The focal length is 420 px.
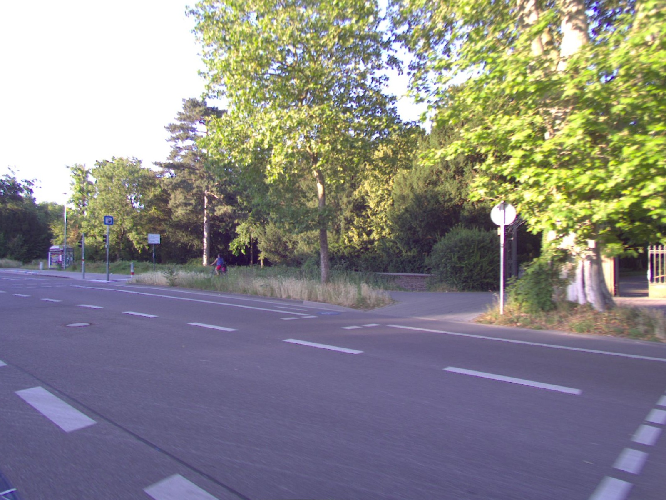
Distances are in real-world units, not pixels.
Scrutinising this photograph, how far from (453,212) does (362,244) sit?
9030 mm

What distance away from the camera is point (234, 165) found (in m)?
15.7

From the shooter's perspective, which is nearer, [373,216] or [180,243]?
[373,216]

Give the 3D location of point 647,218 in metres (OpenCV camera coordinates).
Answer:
(7.53, -0.75, 10.56)

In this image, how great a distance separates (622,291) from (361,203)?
31.3m

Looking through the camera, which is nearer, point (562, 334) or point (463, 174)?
point (562, 334)

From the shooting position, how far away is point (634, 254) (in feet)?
33.0

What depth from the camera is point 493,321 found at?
1089cm

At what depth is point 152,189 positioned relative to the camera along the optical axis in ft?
220

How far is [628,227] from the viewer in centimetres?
1110

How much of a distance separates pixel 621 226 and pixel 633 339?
12.2ft

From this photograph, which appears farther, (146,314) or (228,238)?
(228,238)

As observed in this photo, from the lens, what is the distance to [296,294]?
15.2 metres

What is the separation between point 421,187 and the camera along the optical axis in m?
30.3

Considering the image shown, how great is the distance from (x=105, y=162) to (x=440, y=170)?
230 feet

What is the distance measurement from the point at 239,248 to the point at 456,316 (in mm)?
56820

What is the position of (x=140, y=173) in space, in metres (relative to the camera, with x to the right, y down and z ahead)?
(-29.72, -11.38, 61.97)

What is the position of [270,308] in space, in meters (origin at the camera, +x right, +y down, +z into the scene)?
(-2.03, 1.84, 13.25)

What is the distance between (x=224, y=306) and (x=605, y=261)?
35.1 ft

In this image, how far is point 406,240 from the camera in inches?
1368

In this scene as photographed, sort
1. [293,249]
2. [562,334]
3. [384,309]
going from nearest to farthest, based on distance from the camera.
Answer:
[562,334], [384,309], [293,249]

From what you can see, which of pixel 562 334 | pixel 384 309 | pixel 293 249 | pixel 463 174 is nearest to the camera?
pixel 562 334

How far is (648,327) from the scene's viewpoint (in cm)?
949
